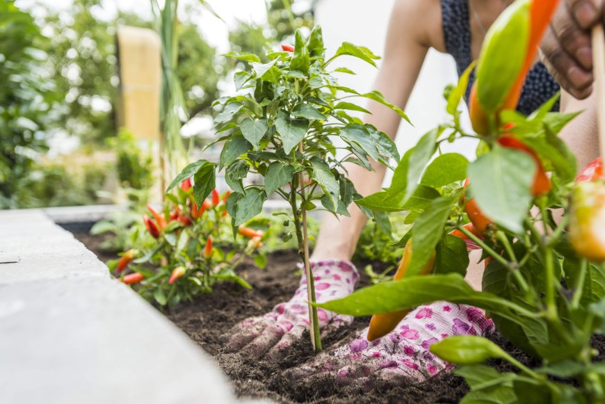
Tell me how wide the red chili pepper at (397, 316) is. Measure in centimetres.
The width of the red chili pepper at (397, 316) is 2.7 cm.
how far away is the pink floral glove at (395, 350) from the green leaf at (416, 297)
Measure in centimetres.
The distance separating the green leaf at (416, 297) and the pink floral glove at (395, 350) is roughly 20.1 cm.
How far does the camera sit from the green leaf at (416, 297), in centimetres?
The camera sees the green leaf at (416, 297) at a depth of 42.0 cm.
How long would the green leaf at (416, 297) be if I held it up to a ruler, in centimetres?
In real life, the green leaf at (416, 297) is about 12.0 cm long.
